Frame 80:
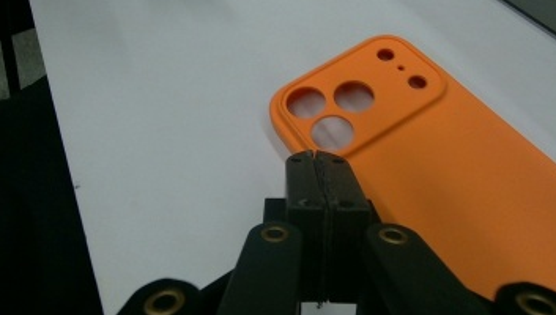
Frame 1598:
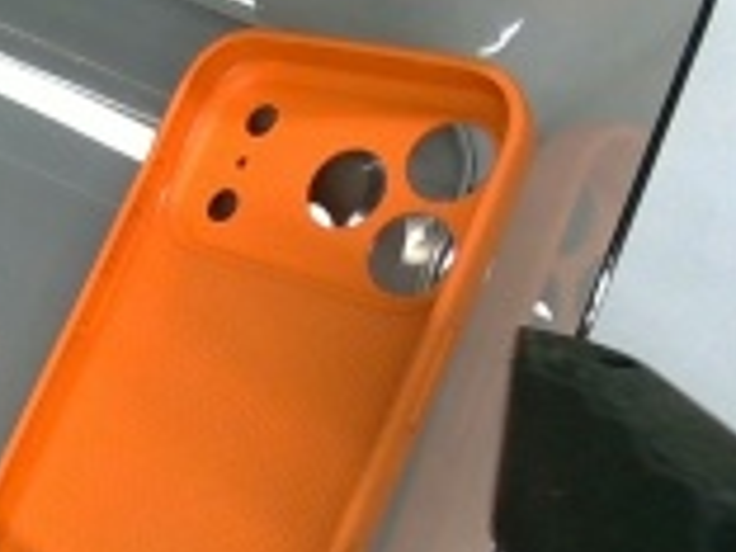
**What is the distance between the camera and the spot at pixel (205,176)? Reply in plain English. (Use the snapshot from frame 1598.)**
Judging by eye, the spot at pixel (205,176) is 21.6 cm from the camera.

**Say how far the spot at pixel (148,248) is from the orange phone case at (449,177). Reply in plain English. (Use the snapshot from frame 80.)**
Between the spot at pixel (148,248) and the orange phone case at (449,177), the distance is 11.9 cm.

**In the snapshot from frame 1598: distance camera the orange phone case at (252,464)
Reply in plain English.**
The orange phone case at (252,464) is at a depth of 19.2 cm.

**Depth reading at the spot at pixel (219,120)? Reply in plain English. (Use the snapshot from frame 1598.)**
From where the picture was taken, the spot at pixel (219,120) is about 21.9 cm away.

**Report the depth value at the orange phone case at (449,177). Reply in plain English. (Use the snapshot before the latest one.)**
The orange phone case at (449,177) is at a depth of 12.3 cm.

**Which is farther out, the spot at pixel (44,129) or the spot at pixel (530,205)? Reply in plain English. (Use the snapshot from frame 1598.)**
Of the spot at pixel (44,129) and the spot at pixel (530,205), the one farther from the camera is the spot at pixel (44,129).

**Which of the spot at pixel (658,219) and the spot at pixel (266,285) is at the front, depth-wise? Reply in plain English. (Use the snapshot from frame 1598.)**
Of the spot at pixel (658,219) and the spot at pixel (266,285), the lower depth value goes to the spot at pixel (266,285).

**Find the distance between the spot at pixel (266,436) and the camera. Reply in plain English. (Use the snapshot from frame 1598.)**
The image puts the spot at pixel (266,436) at a depth of 19.4 cm.

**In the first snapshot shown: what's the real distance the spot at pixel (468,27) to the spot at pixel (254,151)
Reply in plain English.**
The distance separating the spot at pixel (468,27) and the spot at pixel (254,151) is roughly 12.5 cm.

